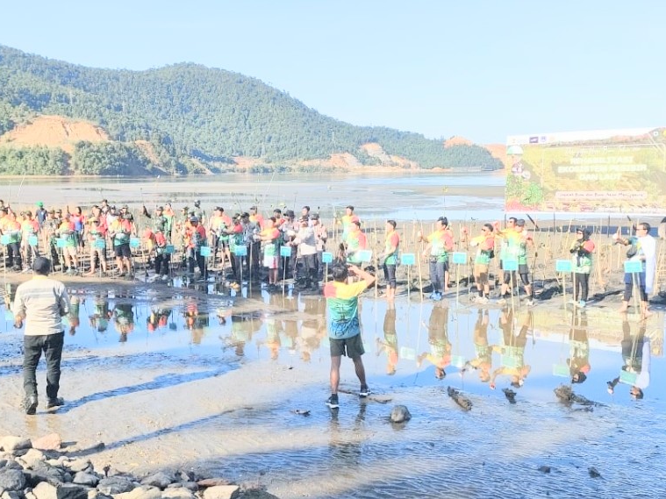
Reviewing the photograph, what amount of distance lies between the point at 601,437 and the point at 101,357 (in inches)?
275

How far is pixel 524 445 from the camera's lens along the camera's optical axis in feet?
23.5

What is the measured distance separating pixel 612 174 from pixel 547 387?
15.7 m

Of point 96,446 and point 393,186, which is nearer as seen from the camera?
point 96,446

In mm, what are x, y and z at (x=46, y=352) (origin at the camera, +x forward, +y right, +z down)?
(7883, -3285, 1176)

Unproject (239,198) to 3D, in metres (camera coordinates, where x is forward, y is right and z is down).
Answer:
(50.56, -6.74, -3.68)

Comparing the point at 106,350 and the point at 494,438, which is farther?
the point at 106,350

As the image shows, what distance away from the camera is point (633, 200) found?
2277cm

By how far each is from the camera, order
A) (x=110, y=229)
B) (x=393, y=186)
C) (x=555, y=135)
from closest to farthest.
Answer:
1. (x=110, y=229)
2. (x=555, y=135)
3. (x=393, y=186)

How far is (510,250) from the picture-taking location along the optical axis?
47.1 feet

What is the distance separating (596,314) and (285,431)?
26.9 ft

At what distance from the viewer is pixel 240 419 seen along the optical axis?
785 centimetres

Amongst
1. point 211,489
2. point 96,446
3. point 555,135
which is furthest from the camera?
point 555,135

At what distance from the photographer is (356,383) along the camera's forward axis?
30.2 ft

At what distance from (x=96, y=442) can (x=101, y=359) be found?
11.2 feet

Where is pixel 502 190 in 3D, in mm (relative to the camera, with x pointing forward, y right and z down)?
(61935, 14676, -5107)

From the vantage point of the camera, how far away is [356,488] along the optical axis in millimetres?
6148

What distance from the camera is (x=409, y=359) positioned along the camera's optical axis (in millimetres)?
10497

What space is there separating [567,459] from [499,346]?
447 cm

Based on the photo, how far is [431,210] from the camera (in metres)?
39.5

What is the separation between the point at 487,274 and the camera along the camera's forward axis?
14.7m

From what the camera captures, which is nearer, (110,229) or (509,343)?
(509,343)

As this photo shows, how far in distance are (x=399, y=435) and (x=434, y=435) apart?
0.36 meters
